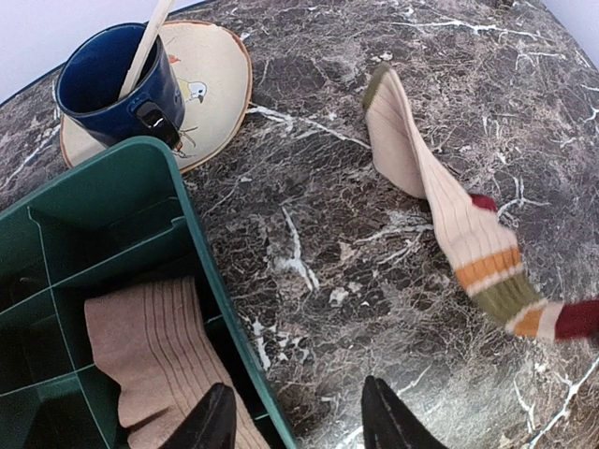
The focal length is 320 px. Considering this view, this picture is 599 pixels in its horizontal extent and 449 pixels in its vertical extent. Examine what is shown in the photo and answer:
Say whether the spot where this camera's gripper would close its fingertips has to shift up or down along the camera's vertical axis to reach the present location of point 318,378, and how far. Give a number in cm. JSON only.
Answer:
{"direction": "down", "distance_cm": 6.5}

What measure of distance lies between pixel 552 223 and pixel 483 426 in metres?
0.216

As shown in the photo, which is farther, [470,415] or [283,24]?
[283,24]

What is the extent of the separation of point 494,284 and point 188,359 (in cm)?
21.8

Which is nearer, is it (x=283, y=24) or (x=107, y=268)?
(x=107, y=268)

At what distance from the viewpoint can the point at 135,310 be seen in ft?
0.596

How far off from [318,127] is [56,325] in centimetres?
30.2

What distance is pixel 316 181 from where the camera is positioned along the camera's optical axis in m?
0.267

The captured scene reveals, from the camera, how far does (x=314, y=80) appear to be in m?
0.295

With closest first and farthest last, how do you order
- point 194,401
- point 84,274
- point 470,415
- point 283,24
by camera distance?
point 194,401 < point 84,274 < point 470,415 < point 283,24

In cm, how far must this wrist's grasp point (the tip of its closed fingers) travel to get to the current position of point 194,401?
10.1

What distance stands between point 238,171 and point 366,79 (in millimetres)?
161

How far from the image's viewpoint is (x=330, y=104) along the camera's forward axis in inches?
11.33

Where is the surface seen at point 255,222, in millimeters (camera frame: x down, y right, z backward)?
(-3, -29, -257)

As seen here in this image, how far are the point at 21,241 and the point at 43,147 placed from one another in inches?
5.28

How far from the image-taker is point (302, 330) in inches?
9.32

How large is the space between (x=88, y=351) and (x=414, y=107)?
35.1 centimetres

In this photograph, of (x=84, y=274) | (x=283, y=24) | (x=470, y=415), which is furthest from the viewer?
(x=283, y=24)

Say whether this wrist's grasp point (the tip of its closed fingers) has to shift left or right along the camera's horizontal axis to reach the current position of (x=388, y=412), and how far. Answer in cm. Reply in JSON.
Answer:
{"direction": "right", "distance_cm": 2.1}

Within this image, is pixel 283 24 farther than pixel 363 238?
Yes

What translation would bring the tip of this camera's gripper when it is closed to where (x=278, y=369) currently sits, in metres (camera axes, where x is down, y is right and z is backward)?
(0.058, -0.012, -0.138)

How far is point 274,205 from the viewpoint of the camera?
261 millimetres

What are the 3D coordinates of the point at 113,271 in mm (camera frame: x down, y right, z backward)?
(32, -123, -198)

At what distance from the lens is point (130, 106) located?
0.604ft

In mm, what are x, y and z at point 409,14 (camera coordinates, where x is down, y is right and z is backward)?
(-269, 150, -330)

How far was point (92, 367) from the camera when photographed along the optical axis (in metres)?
0.174

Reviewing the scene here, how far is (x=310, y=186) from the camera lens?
0.266 meters
